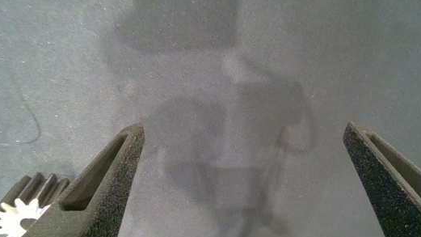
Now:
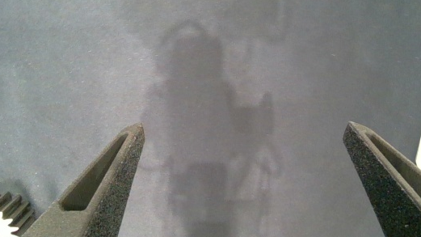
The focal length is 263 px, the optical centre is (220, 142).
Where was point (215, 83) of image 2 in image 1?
[339, 70]
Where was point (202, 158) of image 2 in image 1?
[293, 158]
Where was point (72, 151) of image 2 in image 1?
hidden
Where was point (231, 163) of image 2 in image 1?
[323, 166]
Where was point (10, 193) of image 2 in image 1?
[55, 176]
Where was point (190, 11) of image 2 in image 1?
out of view
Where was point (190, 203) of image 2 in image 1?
[264, 204]
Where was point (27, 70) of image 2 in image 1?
[99, 19]
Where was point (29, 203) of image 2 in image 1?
hidden
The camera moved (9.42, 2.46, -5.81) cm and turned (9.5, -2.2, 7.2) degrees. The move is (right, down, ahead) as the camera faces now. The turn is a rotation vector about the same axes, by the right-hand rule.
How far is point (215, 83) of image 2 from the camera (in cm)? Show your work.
Match in image 1: (339, 70)
Lens distortion: small
Corrected for the turn = (339, 70) rotated by (-9.5, 2.2, -7.2) degrees = (340, 100)
Disparity in x = 340 - 215 = 125 px
Pixels from centre = 340 - 220 = 120 px
Depth = (focal length * move right - pixels from centre * move ahead) / disparity = (263 * 9.42 - 120 * (-5.81)) / 125 = (2477.46 - (-697.2)) / 125 = 3174.66 / 125 = 25.4 cm
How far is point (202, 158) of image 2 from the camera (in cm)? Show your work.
Match in image 1: (293, 158)
Lens distortion: small
Corrected for the turn = (293, 158) rotated by (-9.5, 2.2, -7.2) degrees = (310, 193)
Disparity in x = 310 - 202 = 108 px
Pixels from centre = 310 - 220 = 90 px
Depth = (focal length * move right - pixels from centre * move ahead) / disparity = (263 * 9.42 - 90 * (-5.81)) / 108 = (2477.46 - (-522.9)) / 108 = 3000.36 / 108 = 27.8 cm
